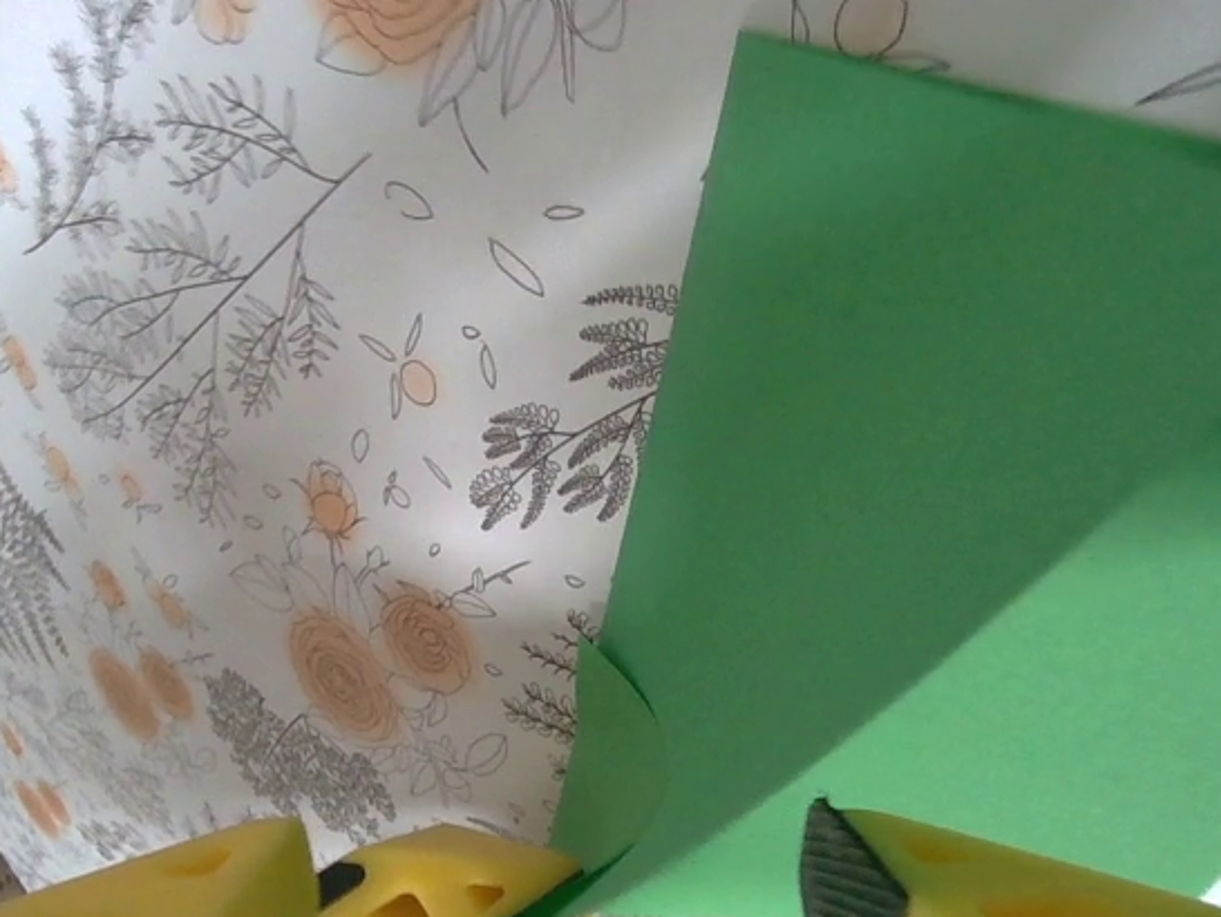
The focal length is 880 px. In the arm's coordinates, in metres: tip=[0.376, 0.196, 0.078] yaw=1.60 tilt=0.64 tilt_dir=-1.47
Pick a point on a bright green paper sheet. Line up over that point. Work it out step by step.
Bright green paper sheet: at (967, 318)
Going straight down, the gripper lands at: (781, 611)
Error right in the picture ≈ 0.017 m
Error up in the picture ≈ 0.048 m
Picture right, in the arm's axes = (cos(yaw), sin(yaw)) = (cos(1.60), sin(1.60)) = (-0.029, 1.000)
Picture up, in the arm's axes = (-sin(yaw), cos(yaw)) = (-1.000, -0.029)
Move = error right × picture right + error up × picture up = 0.017 × (-0.029, 1.000) + 0.048 × (-1.000, -0.029) = (-0.048, 0.016) m
Goal = tip + move = (0.376, 0.196) + (-0.048, 0.016) = (0.328, 0.212) m
Length of the move = √((-0.048)² + 0.016²) = 0.051 m
Lined up before moving (within 0.02 m)? 0.051 ≥ 0.02, so no
